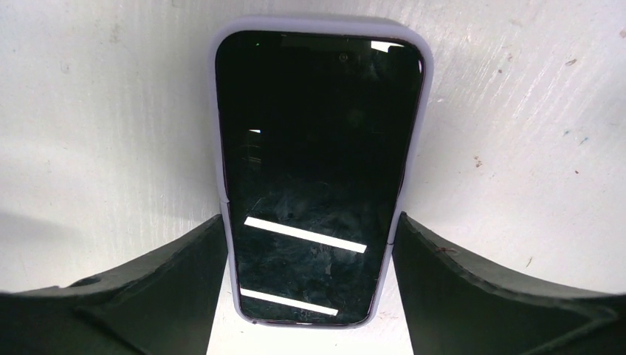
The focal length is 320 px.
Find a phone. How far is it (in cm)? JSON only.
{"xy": [320, 83], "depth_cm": 11.1}
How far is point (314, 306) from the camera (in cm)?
16.7
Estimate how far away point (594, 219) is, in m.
0.158
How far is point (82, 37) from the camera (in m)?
0.114
